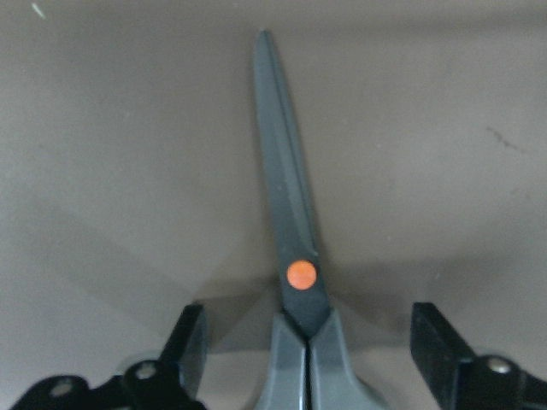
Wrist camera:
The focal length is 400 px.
What distance is there between point (55, 31) and the scissors at (291, 256)?
Options: 11 centimetres | 16 centimetres
-> 11 centimetres
Tell me how far into the scene the scissors at (291, 256) sits, measured from the camera.
Options: 4 centimetres | 8 centimetres | 14 centimetres | 25 centimetres
-> 14 centimetres
Estimate how far from the lens point (93, 96) is.
Options: 3 centimetres | 13 centimetres | 1 centimetre | 6 centimetres
-> 13 centimetres
